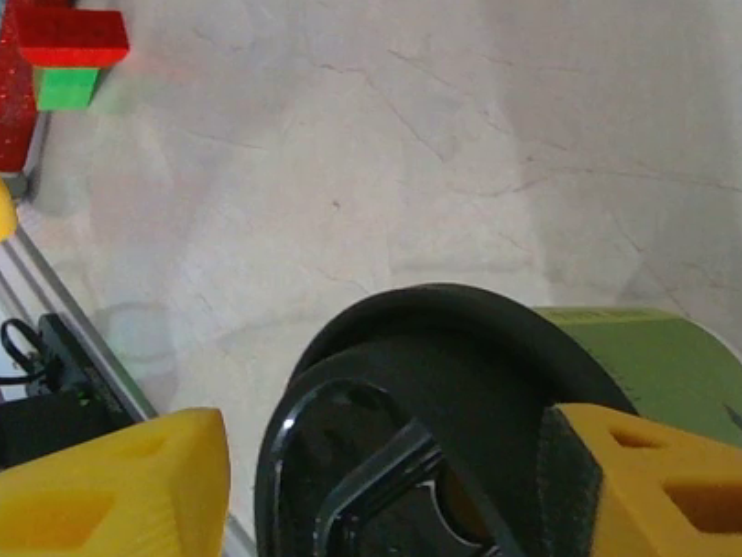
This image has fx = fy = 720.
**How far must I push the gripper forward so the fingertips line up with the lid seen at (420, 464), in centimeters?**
1.6 centimeters

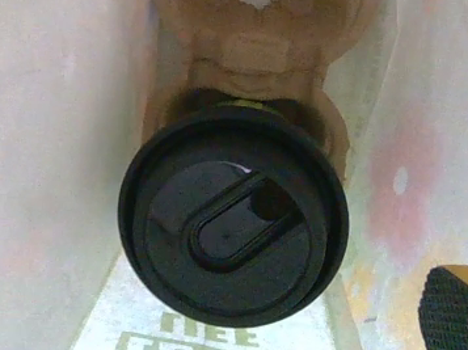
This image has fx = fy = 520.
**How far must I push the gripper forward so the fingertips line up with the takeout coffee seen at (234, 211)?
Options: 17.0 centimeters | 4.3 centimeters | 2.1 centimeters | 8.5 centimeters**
8.5 centimeters

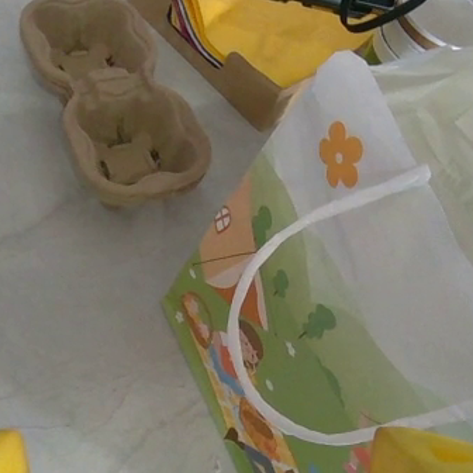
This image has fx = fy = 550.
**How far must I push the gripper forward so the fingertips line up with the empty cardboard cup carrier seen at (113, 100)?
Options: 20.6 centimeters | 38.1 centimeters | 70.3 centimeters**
38.1 centimeters

